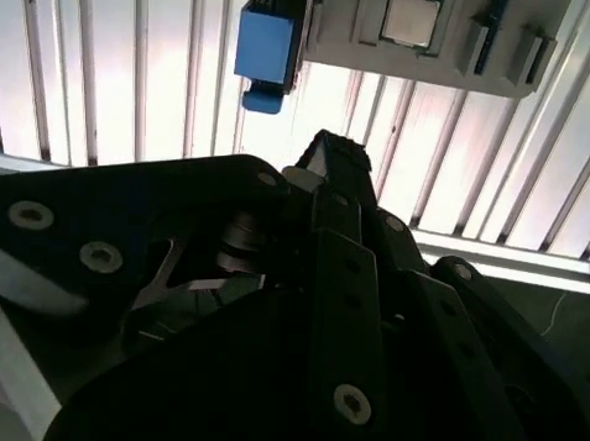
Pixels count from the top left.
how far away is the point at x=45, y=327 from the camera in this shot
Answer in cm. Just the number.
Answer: 7.0
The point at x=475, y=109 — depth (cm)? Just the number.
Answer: 36.5
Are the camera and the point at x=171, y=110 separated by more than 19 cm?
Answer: yes
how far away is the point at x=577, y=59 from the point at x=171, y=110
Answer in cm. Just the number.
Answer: 30.3
